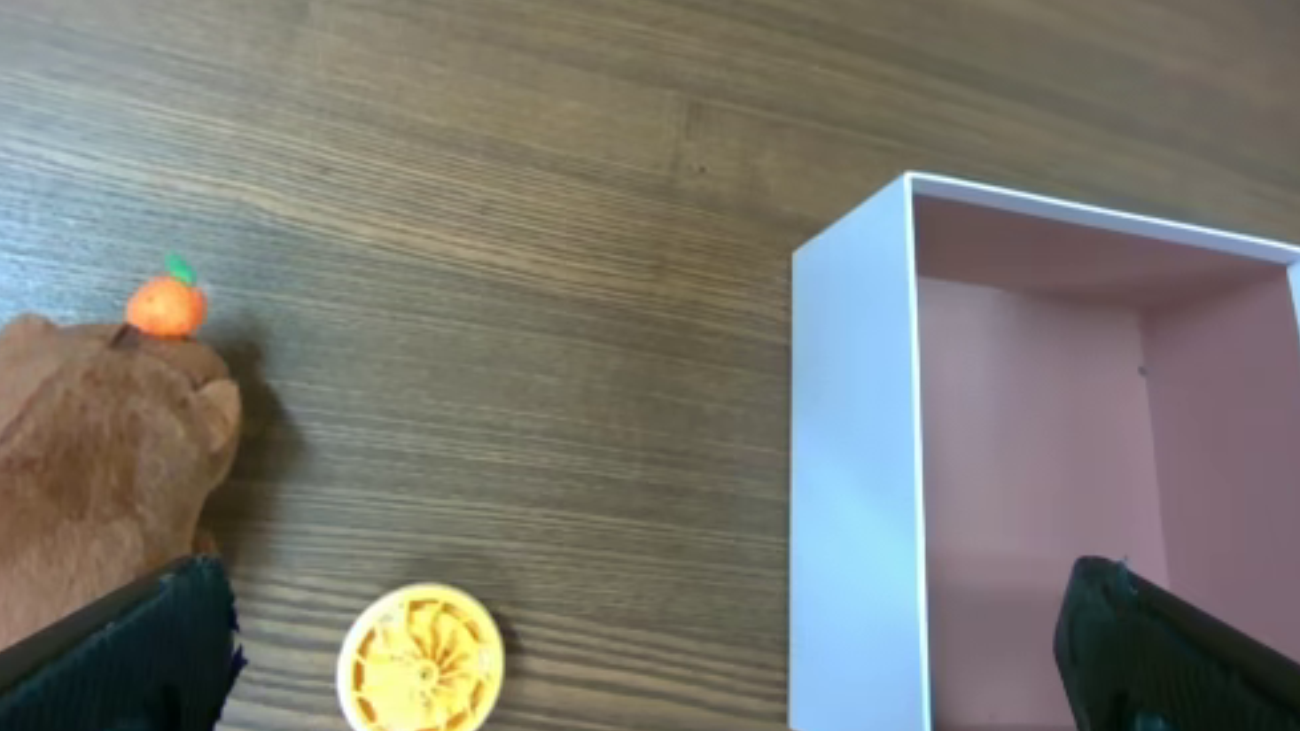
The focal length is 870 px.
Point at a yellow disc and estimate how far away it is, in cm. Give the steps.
Location: (418, 671)
Opposite edges: (336, 671), (503, 671)
Apparent size = 503 - 336 = 167 px
Physical size: about 5.2 cm
Distance from the camera = focal length * physical size / apparent size = 870 * 5.2 / 167 = 27.1 cm
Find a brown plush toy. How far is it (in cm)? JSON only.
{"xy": [27, 490], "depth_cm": 20.5}
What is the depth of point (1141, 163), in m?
0.452
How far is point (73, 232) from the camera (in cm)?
30.0
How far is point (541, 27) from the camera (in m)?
0.374
